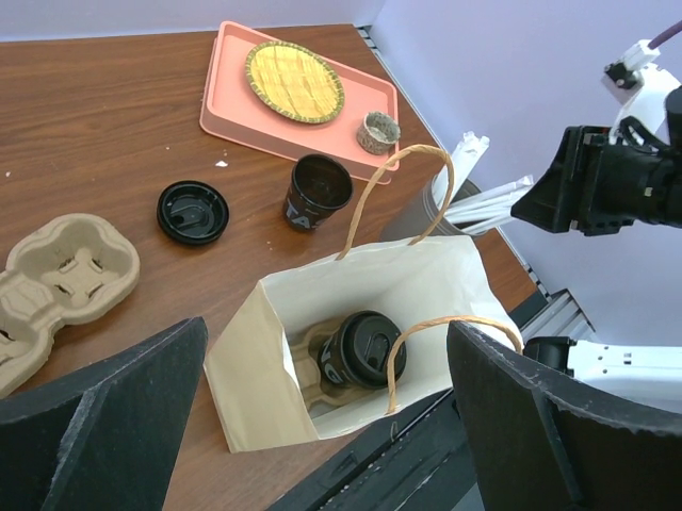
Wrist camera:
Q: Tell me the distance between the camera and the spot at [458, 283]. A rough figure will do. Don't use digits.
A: Forty centimetres
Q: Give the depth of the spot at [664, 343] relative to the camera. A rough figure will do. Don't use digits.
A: Seventy-four centimetres
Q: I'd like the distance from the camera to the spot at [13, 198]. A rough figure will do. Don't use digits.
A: Forty-nine centimetres
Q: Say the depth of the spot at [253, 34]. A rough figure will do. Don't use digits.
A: Seventy-three centimetres
